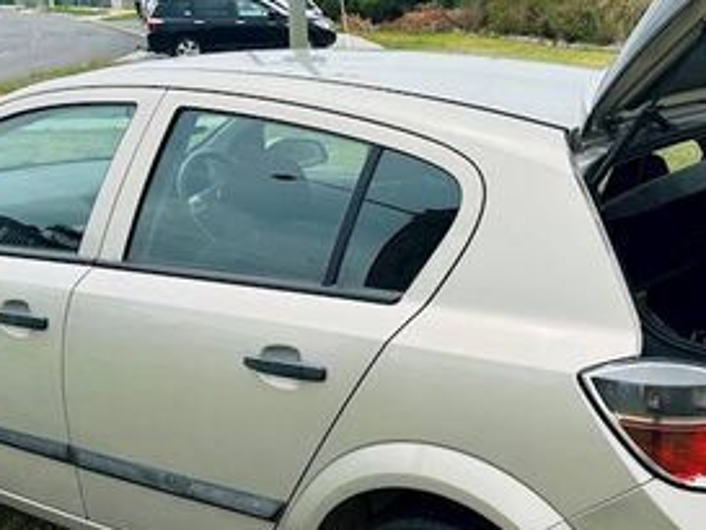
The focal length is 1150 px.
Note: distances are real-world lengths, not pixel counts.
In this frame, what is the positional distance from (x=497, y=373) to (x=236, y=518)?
2.83 feet

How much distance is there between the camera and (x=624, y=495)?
212cm

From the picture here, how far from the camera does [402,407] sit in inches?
94.1

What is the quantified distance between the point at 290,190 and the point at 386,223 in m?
0.34

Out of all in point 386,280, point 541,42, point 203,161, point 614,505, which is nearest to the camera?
point 614,505

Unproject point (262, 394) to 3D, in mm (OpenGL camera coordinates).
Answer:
(-202, -295, -2628)

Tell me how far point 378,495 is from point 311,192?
2.45ft

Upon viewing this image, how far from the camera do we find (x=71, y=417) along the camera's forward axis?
10.1ft

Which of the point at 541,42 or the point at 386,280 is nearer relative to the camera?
the point at 386,280

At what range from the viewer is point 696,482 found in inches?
83.5

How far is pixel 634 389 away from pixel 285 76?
1310mm

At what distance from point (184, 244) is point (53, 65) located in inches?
1117

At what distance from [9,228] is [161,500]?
979mm

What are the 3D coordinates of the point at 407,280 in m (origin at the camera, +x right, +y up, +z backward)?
(0.12, -0.03, -2.50)

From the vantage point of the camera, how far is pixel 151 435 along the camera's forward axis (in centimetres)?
289

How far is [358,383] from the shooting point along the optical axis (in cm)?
246

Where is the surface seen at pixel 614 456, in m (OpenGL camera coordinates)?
(0.50, -0.36, -2.13)

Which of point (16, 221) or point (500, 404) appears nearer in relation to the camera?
point (500, 404)

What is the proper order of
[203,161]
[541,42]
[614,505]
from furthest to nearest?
[541,42] > [203,161] > [614,505]

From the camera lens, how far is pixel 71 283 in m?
3.07

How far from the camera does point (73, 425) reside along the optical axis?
308 cm

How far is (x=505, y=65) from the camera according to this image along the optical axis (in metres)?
3.32

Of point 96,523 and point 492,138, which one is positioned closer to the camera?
point 492,138
